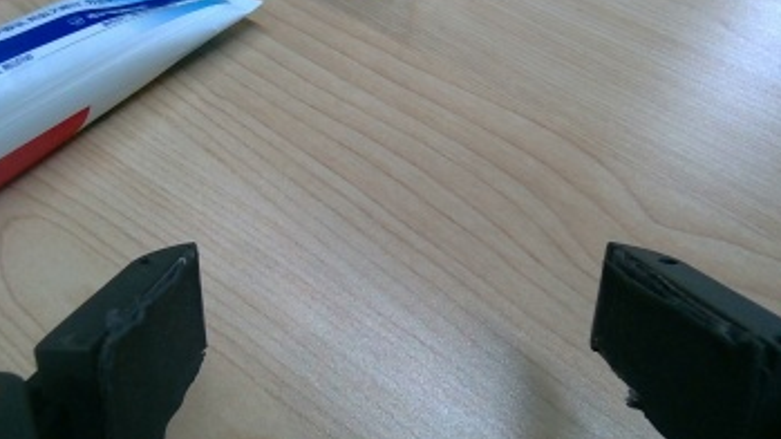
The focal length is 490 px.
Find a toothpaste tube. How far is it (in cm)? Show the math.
Pixel: (27, 72)
Endpoints: (2, 25), (73, 133)
Size in pixels = sqrt((73 - 2)**2 + (133 - 25)**2) = 129 px
Actual size ~ 3.9 cm
Depth = focal length * actual size / size in pixels = 490 * 3.9 / 129 = 14.8 cm
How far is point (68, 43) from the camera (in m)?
0.15
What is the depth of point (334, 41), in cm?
18.9
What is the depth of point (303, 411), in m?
0.12
